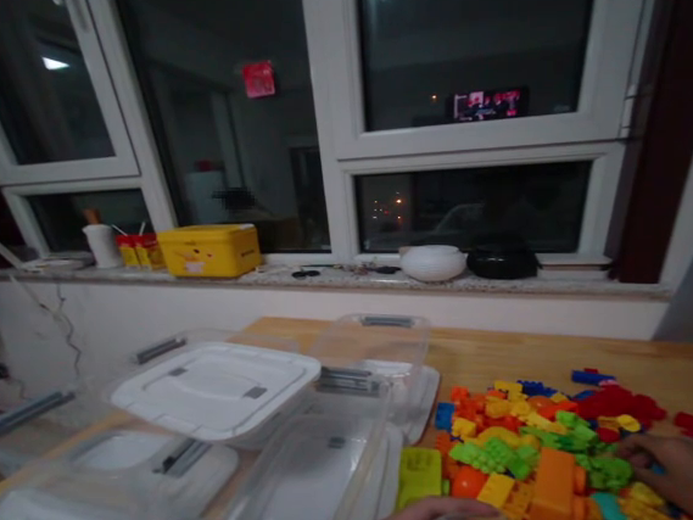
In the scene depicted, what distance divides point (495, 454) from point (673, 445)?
0.542 ft

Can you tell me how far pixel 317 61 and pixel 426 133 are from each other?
1.020 feet

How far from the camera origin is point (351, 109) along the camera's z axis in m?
0.91

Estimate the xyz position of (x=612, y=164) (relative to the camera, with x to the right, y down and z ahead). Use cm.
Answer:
(52.1, -24.7, 77.9)

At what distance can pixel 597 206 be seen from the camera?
0.82 m

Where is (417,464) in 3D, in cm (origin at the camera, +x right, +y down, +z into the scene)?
(8.3, 31.7, 42.5)

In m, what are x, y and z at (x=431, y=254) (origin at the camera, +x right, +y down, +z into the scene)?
(0.181, -0.013, 0.833)

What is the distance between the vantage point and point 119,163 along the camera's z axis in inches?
45.02

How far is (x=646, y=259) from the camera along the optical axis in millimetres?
707

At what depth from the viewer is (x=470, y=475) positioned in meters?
0.40

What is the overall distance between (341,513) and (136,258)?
1.05 metres

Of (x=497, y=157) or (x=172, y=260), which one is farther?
(x=172, y=260)

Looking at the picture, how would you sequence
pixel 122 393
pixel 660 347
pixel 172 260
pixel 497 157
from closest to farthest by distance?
1. pixel 122 393
2. pixel 660 347
3. pixel 497 157
4. pixel 172 260

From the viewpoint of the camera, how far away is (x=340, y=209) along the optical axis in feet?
3.26

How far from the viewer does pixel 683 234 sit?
2.200 feet

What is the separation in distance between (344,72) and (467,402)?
0.88 meters

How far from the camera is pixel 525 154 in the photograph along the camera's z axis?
33.57 inches

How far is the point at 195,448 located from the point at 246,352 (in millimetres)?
202

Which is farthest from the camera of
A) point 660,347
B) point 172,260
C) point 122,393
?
point 172,260

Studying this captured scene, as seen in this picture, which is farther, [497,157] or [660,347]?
[497,157]

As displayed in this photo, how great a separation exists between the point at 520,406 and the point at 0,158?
1.67 meters

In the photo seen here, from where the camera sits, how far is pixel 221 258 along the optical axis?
97.4 centimetres

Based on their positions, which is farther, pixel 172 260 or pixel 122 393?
pixel 172 260
